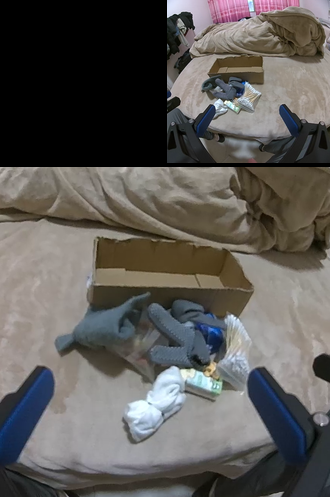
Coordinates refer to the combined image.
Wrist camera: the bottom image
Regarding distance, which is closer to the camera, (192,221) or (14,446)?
(14,446)

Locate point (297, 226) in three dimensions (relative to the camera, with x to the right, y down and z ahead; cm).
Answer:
(38.4, -28.5, 53.6)

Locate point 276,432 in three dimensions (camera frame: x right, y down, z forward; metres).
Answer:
(0.048, 0.045, 0.086)

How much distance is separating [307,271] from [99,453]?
2.380ft

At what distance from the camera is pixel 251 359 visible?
35.7cm

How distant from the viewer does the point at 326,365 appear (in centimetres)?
14.1

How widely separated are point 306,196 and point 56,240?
1.999 ft

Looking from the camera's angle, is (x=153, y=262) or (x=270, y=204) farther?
(x=270, y=204)

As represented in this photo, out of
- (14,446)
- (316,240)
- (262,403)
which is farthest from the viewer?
(316,240)

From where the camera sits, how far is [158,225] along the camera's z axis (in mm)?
489

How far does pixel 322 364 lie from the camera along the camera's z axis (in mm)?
145

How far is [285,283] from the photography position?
1.738 ft

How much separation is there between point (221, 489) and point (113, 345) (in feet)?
1.739

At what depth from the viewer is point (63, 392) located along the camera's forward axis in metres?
0.262

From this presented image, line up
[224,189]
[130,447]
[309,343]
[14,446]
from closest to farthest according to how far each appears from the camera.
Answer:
[14,446] → [130,447] → [309,343] → [224,189]

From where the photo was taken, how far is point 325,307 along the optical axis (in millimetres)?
512

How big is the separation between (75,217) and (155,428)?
48.4cm

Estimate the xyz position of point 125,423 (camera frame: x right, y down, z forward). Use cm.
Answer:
(-4.6, 11.2, 26.4)

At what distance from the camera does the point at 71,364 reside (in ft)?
0.935

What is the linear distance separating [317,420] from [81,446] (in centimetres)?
24.6

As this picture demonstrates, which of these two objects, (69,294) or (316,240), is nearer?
(69,294)

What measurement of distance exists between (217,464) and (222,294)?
26.2cm

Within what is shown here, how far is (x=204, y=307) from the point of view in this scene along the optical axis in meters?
0.359
